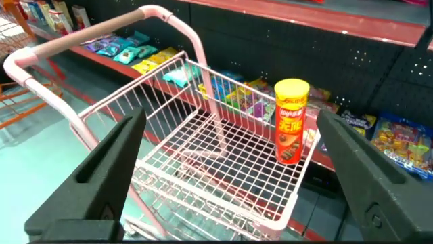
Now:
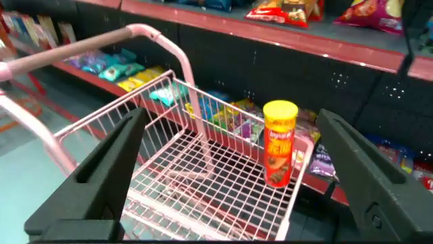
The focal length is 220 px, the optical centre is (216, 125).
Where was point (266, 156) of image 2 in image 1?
[278, 134]
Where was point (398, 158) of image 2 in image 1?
[416, 137]
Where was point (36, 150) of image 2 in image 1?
[60, 131]
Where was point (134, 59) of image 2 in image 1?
[147, 41]
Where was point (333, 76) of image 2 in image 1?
[350, 52]
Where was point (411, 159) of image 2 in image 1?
[429, 138]
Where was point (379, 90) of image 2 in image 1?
[399, 66]
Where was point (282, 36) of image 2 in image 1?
[297, 12]
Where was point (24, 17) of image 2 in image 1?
[40, 3]
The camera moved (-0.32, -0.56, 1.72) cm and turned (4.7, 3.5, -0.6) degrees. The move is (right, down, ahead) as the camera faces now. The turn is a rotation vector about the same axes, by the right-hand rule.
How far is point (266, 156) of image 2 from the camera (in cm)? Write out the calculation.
In image 1: (278, 134)
Lens distortion: small
Corrected for the turn = (278, 134) rotated by (-4.7, -3.5, 0.6) degrees = (264, 152)
Parallax in y = 152 - 156 = -4 px, too small to triangulate
Depth by eye ≈ 49.7 cm
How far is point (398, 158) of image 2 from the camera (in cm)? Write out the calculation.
In image 1: (416, 137)
Lens distortion: small
Corrected for the turn = (416, 137) rotated by (-4.7, -3.5, 0.6) degrees = (394, 156)
Parallax in x = 394 - 398 = -4 px, too small to triangulate
Depth by eye ≈ 72.1 cm
